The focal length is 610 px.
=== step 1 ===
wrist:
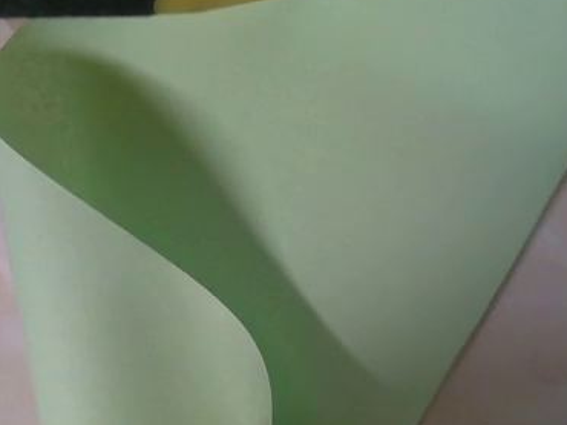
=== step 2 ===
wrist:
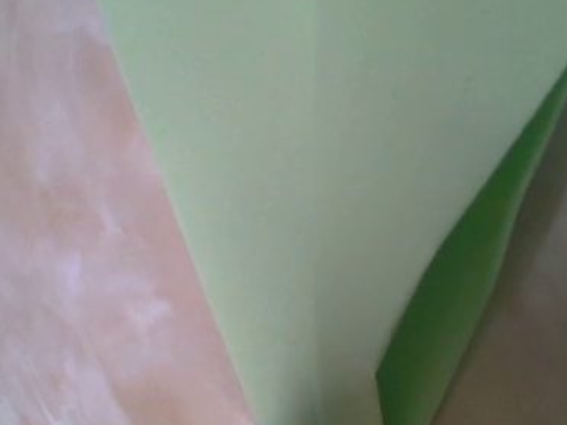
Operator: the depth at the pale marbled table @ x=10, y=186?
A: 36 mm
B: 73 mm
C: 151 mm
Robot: C
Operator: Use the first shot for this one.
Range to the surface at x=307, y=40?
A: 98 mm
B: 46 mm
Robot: A
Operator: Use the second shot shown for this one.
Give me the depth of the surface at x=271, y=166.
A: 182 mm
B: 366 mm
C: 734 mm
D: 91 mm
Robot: D
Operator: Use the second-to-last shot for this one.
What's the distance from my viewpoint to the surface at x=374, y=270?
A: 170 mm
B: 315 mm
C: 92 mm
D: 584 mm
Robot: C
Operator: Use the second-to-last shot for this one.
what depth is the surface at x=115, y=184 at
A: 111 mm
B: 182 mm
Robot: A
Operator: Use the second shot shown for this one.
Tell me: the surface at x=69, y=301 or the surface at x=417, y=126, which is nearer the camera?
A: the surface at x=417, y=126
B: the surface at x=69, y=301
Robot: A
